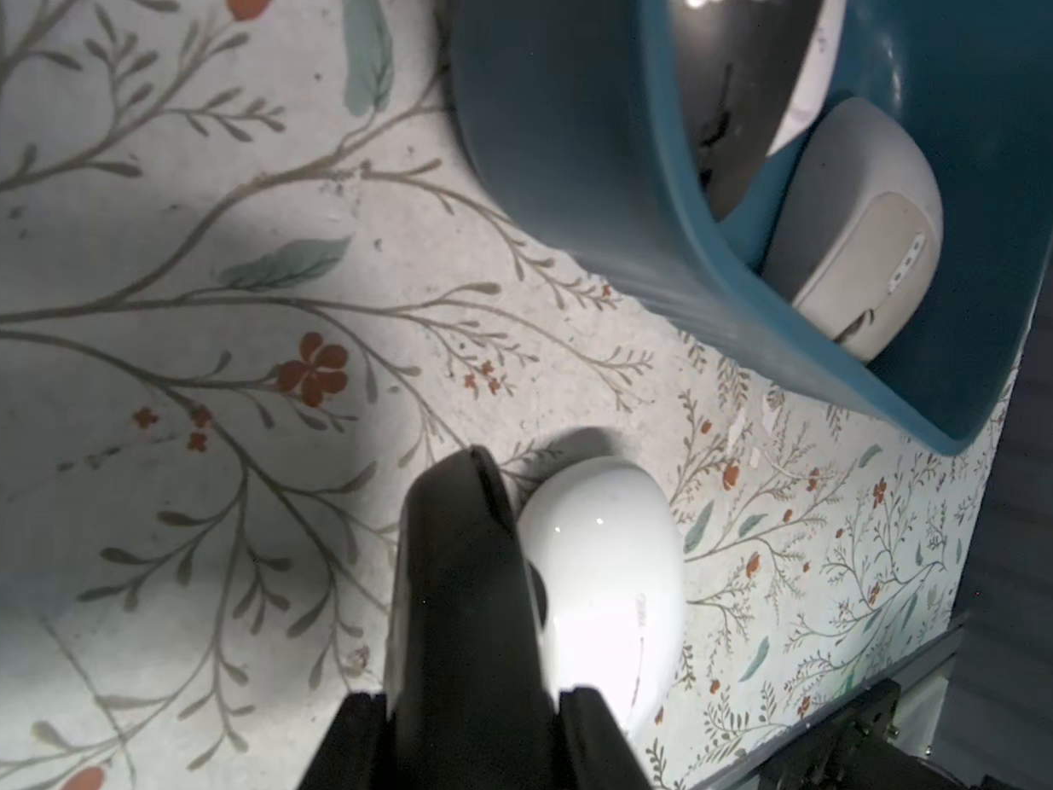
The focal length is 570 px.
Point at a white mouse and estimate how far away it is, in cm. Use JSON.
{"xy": [598, 528], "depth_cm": 15.5}
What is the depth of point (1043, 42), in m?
0.207
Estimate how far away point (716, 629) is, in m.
0.261
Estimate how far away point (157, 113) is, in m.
0.099
